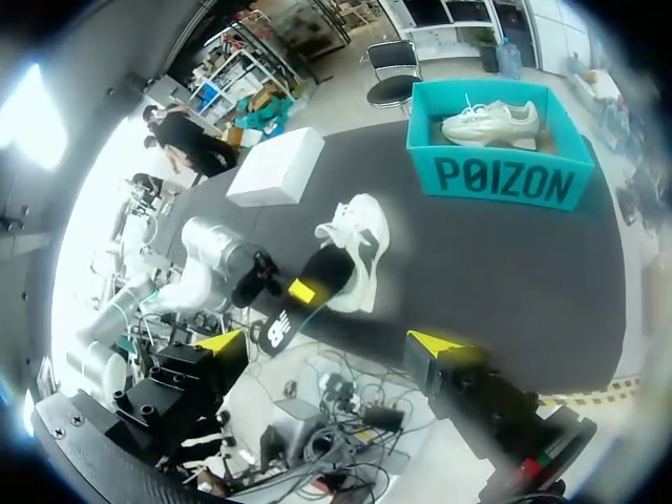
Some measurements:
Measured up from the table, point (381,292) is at 0.0 cm.
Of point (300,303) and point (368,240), point (368,240) is lower.
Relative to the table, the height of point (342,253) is 12.1 cm.
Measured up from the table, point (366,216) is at 6.3 cm.
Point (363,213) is 6.5 cm above the table.
